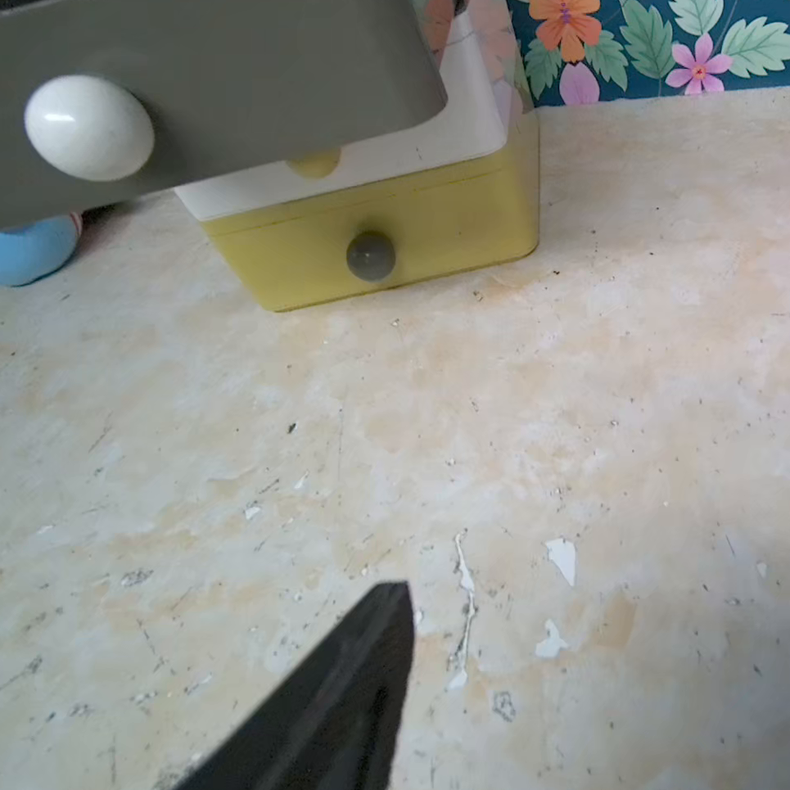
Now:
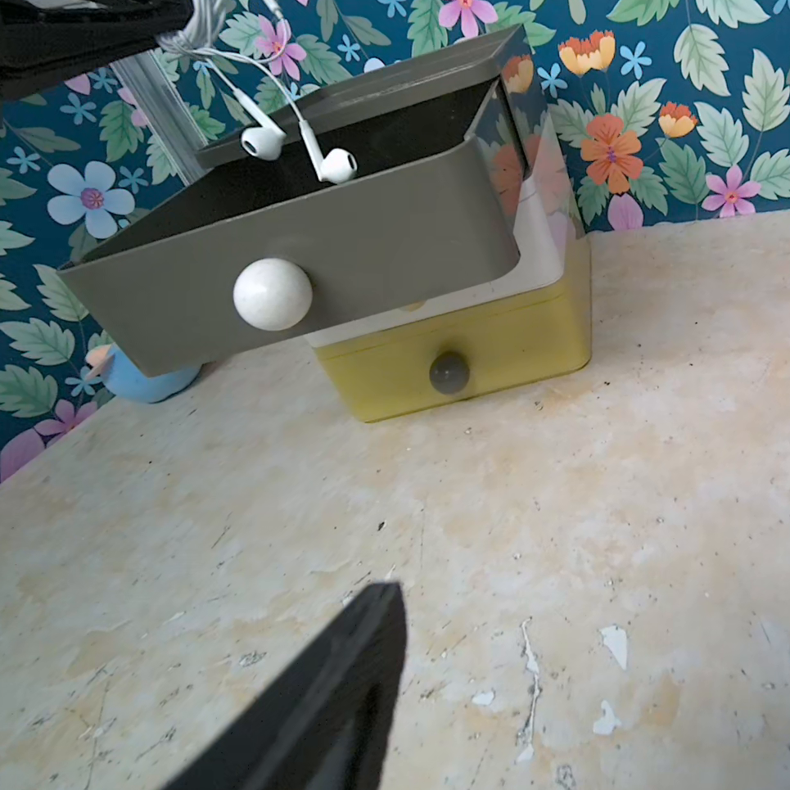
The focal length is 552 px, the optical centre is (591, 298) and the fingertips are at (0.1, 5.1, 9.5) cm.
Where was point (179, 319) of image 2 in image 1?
out of view
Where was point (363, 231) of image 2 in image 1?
[222, 42]
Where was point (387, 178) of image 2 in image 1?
out of view
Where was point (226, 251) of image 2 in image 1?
[10, 60]
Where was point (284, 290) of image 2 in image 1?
[102, 120]
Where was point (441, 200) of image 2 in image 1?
out of view
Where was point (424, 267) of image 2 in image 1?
[315, 104]
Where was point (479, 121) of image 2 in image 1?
out of view
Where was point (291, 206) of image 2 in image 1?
out of view
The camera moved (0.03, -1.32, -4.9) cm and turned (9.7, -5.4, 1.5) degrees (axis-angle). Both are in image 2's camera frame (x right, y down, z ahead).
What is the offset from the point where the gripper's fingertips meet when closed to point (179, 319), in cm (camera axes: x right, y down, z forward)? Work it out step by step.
Same point in image 1: out of view, so can't triangulate
Estimated depth ≈ 25.6 cm
Right of the camera ≈ -19.3 cm
Down from the camera ≈ 0.9 cm
From the fingertips = (right, down, depth) - fingertips = (-19.3, 0.9, 25.6) - (0.1, 5.1, 9.5) = (-19.4, -4.2, 16.1) cm
Would closing now pinch that exact spot? no
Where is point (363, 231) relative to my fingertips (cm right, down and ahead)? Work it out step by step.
Same point in image 1: (222, 42)
Lens distortion: small, but non-square pixels can throw off triangulation
Estimated depth ≈ 23.8 cm
Right of the camera ≈ -9.9 cm
Down from the camera ≈ -2.7 cm
From the fingertips = (right, down, depth) - fingertips = (-9.9, -2.7, 23.8) - (0.1, 5.1, 9.5) = (-10.0, -7.8, 14.3) cm
Would closing now pinch that exact spot? no
